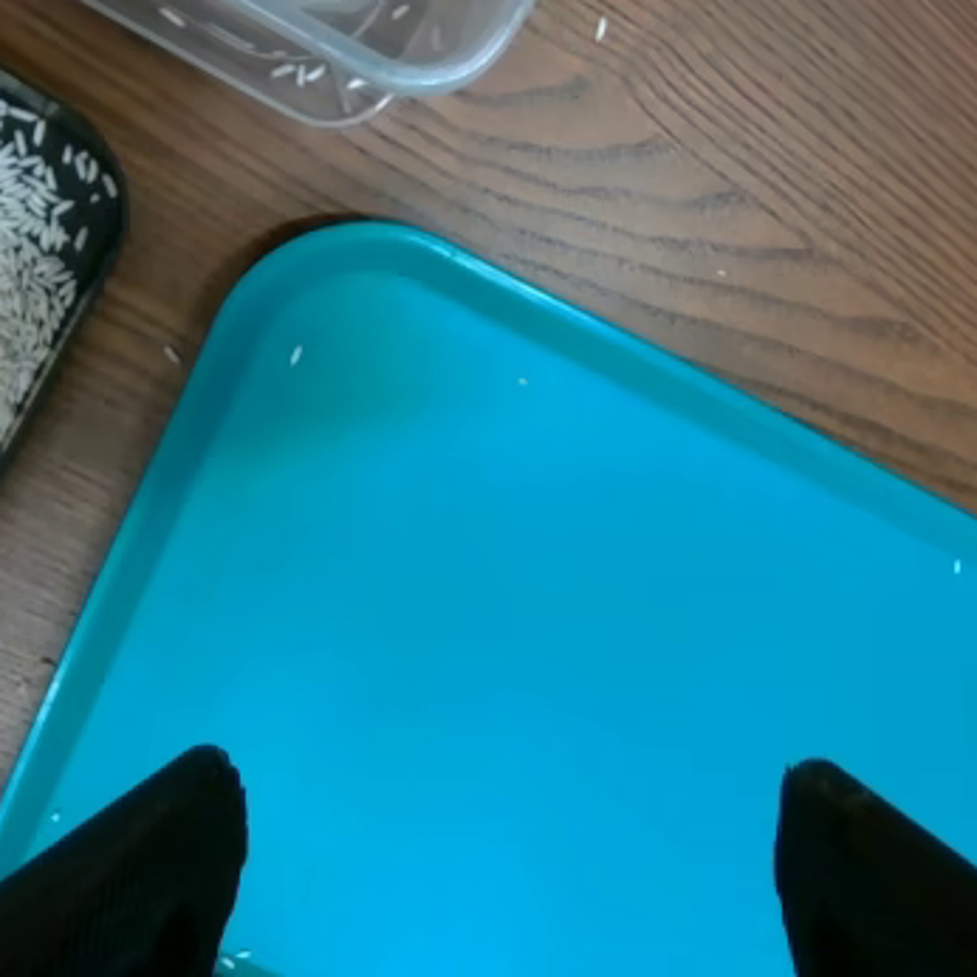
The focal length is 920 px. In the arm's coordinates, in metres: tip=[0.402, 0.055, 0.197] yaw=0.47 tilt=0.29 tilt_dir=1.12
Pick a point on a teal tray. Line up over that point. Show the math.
Teal tray: at (515, 585)
Spot straight below the gripper: (363, 404)
Offset right in the image ≈ 0.048 m
Offset up in the image ≈ -0.064 m
Image right, in the arm's axes = (cos(yaw), sin(yaw)) = (cos(0.47), sin(0.47)) = (0.892, 0.453)
Image up, in the arm's axes = (-sin(yaw), cos(yaw)) = (-0.453, 0.892)
Move = offset right × image right + offset up × image up = 0.048 × (0.892, 0.453) + (-0.064) × (-0.453, 0.892) = (0.072, -0.035) m
Goal = tip + move = (0.402, 0.055) + (0.072, -0.035) = (0.474, 0.020) m
Length of the move = √(0.072² + (-0.035)²) = 0.080 m
Lined up to begin with (within 0.02 m)? 0.080 ≥ 0.02, so no
